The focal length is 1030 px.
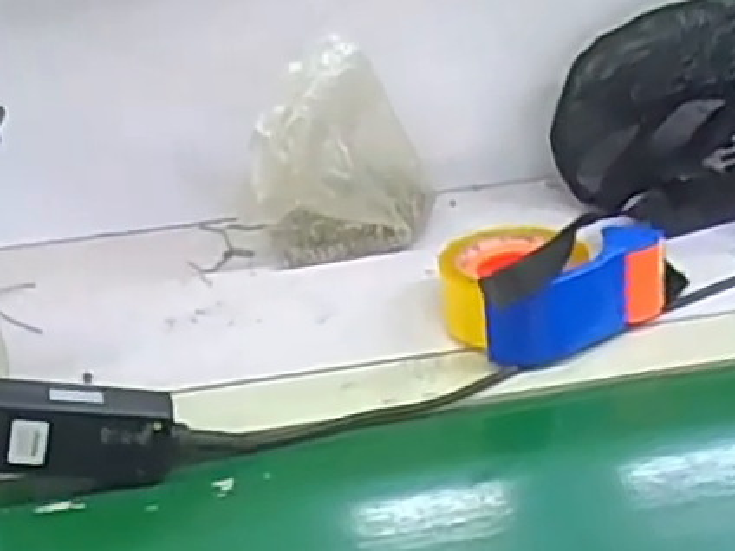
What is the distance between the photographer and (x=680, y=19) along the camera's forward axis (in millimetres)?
840

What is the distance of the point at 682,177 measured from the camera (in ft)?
3.02

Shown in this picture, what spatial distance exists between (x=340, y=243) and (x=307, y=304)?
8.0 cm

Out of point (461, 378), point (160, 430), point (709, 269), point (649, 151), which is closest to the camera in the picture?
point (160, 430)

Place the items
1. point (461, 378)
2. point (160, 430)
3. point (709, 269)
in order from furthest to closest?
point (709, 269) → point (461, 378) → point (160, 430)

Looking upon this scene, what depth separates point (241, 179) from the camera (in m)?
0.79

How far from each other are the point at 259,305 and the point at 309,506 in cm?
15.8

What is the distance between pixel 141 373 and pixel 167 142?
0.19m

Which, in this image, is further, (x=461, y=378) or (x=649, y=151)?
(x=649, y=151)

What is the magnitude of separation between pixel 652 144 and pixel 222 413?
48.8 cm

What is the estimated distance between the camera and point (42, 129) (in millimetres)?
767

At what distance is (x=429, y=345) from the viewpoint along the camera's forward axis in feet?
2.41

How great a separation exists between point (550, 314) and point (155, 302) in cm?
30.3

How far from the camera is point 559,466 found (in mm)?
749

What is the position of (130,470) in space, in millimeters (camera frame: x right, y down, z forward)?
(-144, 119, 624)

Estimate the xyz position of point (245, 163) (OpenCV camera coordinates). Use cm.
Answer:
(-9.5, -8.7, 79.5)

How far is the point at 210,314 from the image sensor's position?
0.78 metres

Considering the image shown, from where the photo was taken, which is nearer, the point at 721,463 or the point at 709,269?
the point at 721,463

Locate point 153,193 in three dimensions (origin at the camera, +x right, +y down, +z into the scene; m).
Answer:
(-0.167, -0.064, 0.797)

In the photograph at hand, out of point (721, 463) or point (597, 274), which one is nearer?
point (721, 463)

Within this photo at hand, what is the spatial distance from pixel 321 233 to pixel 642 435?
29.5cm

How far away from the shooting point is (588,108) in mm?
878

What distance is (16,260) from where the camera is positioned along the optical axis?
83.0 cm
